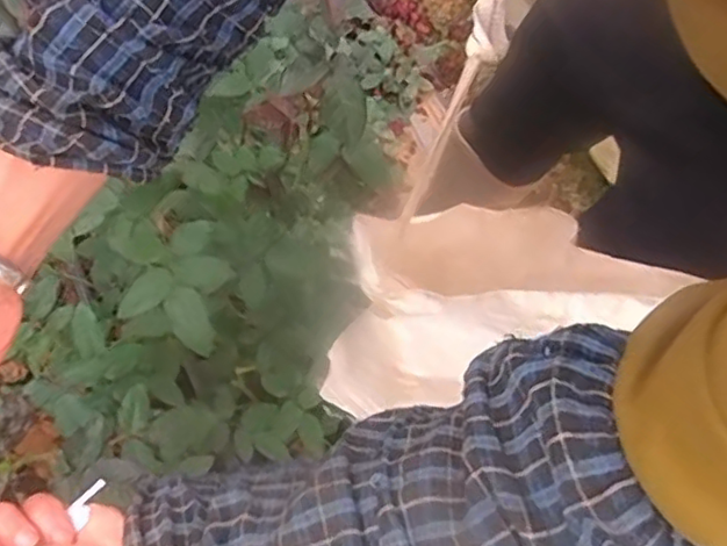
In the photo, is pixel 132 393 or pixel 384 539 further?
pixel 132 393

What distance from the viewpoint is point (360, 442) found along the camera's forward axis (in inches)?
12.92

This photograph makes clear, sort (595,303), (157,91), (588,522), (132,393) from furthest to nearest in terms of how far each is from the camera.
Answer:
(132,393) → (595,303) → (157,91) → (588,522)

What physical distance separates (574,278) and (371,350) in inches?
6.37

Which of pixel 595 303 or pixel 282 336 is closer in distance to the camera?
pixel 595 303

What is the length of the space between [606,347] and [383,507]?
0.349ft

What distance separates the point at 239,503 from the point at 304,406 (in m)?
0.489

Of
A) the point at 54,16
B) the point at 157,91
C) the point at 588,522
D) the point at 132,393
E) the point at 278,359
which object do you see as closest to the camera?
the point at 588,522

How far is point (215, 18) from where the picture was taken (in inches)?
11.96

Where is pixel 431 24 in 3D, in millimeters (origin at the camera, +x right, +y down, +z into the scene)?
(128, -477, 1349)

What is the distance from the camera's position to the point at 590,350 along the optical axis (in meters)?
0.281

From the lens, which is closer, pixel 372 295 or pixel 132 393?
pixel 372 295

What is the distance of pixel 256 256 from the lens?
677 millimetres

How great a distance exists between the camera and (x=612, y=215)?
50.8 centimetres

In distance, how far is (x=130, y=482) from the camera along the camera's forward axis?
450mm

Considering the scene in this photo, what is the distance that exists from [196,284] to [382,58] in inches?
34.15

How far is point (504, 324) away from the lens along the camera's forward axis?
482 mm

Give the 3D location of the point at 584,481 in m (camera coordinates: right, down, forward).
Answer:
(0.073, 0.069, 0.246)

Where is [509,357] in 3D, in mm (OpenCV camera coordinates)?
(57, 33, 290)

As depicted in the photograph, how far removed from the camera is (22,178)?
29.8cm

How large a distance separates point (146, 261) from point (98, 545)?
28.1 cm

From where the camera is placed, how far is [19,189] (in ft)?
0.982

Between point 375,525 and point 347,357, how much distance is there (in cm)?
30.5
